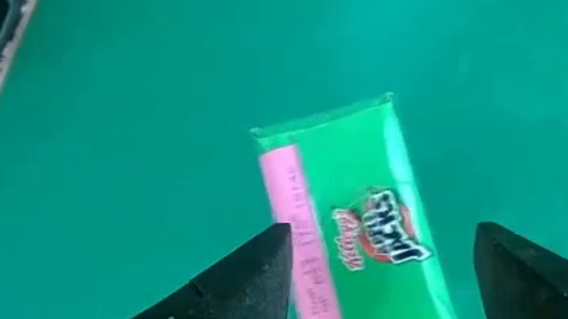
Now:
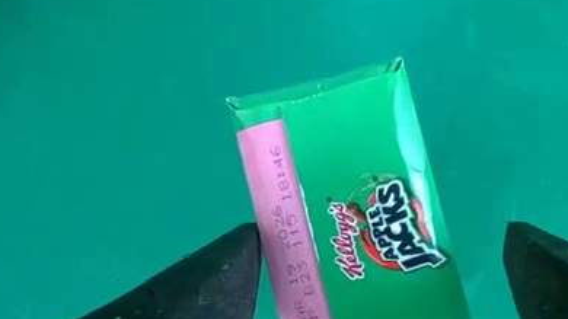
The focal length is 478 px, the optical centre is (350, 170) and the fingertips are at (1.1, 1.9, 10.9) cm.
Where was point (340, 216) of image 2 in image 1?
[342, 220]
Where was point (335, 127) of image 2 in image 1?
[343, 150]
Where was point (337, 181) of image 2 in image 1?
[340, 192]
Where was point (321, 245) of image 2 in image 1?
[328, 244]
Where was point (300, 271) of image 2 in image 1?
[312, 264]
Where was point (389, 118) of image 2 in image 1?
[381, 141]
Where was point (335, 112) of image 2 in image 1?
[338, 138]
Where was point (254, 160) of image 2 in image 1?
[273, 178]
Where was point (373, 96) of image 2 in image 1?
[368, 124]
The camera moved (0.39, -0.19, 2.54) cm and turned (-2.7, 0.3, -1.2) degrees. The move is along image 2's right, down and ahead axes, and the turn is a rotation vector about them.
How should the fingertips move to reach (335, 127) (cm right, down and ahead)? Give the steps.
Same point in image 1: (343, 150)
Lens distortion: small
Without the rotation = (343, 150) rotated by (2.7, -0.3, 1.2) degrees = (341, 127)
Parallax in x = 341 - 335 = 6 px, too small to triangulate
Depth: about 9.8 cm
Right of the camera = (x - centre x) * depth / focal length = (335 - 350) * 9.8 / 478 = -0.3 cm
Down from the camera = (y - centre y) * depth / focal length = (127 - 170) * 9.8 / 478 = -0.9 cm
From the fingertips = (right, down, depth) - fingertips = (-0.3, -0.9, 9.8) - (1.1, 1.9, 10.9) = (-1.4, -2.8, -1.1) cm
Between the fingers? no
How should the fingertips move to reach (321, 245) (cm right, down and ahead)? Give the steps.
Same point in image 1: (328, 244)
Lens distortion: small
Without the rotation = (328, 244) rotated by (2.7, -0.3, 1.2) degrees = (324, 221)
Parallax in y = 221 - 245 = -24 px
Pixels from centre = 221 - 170 = 51 px
Depth = (focal length * move down - pixels from centre * move ahead) / parallax = (478 * (-0.19) - 51 * 2.54) / (-24) = (-90.82 - 129.54) / (-24) = -220.36 / (-24) = 9.2 cm
Right of the camera = (x - centre x) * depth / focal length = (321 - 350) * 9.2 / 478 = -0.6 cm
Down from the camera = (y - centre y) * depth / focal length = (245 - 170) * 9.2 / 478 = 1.4 cm
From the fingertips = (right, down, depth) - fingertips = (-0.6, 1.4, 9.2) - (1.1, 1.9, 10.9) = (-1.7, -0.5, -1.7) cm
Between the fingers? yes
